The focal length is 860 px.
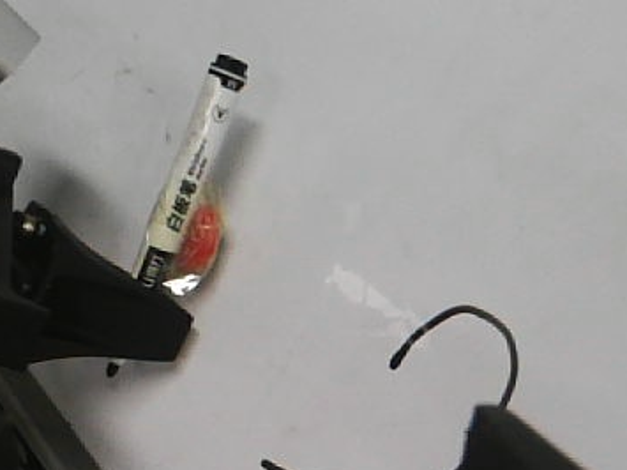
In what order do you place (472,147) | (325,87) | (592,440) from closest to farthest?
(592,440), (472,147), (325,87)

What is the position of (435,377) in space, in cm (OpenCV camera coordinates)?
(4.0, 4.7, 29.3)

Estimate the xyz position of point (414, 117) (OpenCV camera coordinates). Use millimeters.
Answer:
(37, -43, 323)

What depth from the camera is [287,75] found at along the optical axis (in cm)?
36.2

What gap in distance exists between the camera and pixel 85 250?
1.025 feet

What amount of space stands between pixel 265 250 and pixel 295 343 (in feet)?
0.137

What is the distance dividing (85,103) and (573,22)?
24.3 centimetres

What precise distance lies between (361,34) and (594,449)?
0.178m

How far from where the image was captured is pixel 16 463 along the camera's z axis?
0.338 ft

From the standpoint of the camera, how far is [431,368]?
0.294 metres

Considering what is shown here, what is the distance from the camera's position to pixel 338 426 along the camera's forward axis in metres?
0.307

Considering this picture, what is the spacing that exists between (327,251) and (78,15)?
21.9 cm

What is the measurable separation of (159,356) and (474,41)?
0.168 m

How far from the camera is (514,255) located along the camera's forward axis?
11.35 inches

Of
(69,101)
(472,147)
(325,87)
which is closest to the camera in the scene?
(472,147)

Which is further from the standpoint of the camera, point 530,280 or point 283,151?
point 283,151

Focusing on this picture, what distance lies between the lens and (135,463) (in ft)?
1.163

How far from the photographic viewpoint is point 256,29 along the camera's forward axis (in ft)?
1.243

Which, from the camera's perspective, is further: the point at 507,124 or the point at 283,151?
the point at 283,151

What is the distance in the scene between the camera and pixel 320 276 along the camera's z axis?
0.328 meters

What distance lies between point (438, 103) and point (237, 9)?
0.119m

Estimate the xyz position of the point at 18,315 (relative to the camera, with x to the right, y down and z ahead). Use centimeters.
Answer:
(-9.1, 2.5, 26.0)

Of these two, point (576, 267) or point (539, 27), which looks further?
point (539, 27)
